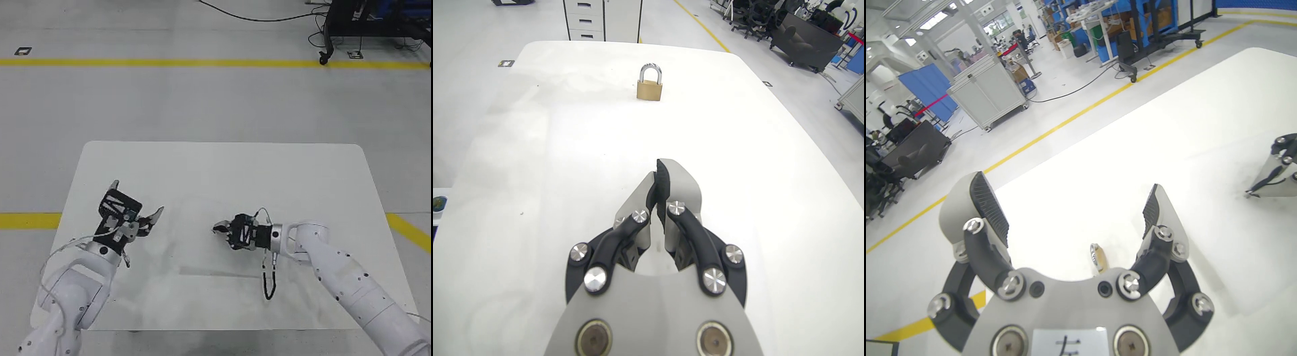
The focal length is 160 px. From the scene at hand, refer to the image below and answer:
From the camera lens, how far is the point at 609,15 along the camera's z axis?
1.760 m

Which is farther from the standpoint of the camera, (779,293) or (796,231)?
(796,231)

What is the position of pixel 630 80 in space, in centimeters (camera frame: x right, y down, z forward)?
(-4.4, -19.5, 34.1)

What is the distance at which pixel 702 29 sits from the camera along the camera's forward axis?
3022 mm

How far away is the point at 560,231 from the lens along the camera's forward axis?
0.541 ft

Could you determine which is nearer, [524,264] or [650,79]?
[524,264]

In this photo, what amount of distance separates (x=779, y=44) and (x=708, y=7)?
9.305ft

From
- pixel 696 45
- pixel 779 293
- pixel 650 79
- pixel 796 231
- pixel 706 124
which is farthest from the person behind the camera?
pixel 696 45

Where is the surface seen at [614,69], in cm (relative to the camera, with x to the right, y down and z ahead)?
(-8.2, -23.2, 35.9)

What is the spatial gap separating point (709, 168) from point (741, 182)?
48 millimetres

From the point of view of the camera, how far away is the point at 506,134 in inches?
8.83

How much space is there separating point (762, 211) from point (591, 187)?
222mm

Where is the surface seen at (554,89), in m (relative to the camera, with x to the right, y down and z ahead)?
(-0.183, -0.153, 0.293)

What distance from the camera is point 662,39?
2.406 m

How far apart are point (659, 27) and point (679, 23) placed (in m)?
0.656

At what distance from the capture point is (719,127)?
29.1cm

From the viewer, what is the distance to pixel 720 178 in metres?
0.227

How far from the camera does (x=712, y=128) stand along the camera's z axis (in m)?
0.287

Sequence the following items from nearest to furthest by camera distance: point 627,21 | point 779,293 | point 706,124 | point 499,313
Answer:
point 499,313 → point 779,293 → point 706,124 → point 627,21

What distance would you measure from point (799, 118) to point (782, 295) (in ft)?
7.906

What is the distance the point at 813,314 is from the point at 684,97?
36.8 centimetres

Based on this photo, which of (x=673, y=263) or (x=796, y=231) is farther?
(x=796, y=231)

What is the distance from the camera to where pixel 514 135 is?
0.740 feet
